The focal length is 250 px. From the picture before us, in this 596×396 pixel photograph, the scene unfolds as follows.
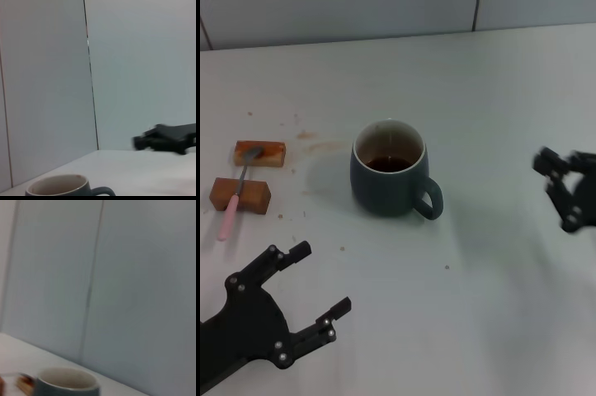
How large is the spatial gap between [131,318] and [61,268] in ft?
0.937

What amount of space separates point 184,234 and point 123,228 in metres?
0.160

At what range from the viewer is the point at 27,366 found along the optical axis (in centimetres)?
60.1

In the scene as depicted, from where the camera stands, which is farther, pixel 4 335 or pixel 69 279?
pixel 4 335

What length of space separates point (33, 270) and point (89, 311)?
279 millimetres

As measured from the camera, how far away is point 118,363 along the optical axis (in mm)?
621

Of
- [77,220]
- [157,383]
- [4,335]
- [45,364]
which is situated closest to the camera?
[157,383]

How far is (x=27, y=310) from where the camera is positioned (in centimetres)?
84.7

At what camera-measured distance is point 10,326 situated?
35.39 inches

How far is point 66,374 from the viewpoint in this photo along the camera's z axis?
0.346 m

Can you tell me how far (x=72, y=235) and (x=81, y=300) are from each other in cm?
20.1

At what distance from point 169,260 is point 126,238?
132 mm

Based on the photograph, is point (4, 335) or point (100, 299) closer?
point (100, 299)

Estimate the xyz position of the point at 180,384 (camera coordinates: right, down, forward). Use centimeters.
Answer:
(17.5, 18.3, 52.8)

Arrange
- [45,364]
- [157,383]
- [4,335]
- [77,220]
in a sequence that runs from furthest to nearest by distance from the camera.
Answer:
[4,335] → [77,220] → [45,364] → [157,383]

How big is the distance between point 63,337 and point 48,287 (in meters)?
0.169

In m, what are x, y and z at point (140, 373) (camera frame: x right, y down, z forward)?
(0.100, 0.178, 0.584)

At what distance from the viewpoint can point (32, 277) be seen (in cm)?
83.9

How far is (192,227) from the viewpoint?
1.759 feet

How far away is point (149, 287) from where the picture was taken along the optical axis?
58.4 cm

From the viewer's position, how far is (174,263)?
554 mm

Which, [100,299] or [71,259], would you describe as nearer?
[100,299]

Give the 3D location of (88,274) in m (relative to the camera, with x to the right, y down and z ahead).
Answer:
(-0.026, -0.065, 0.696)
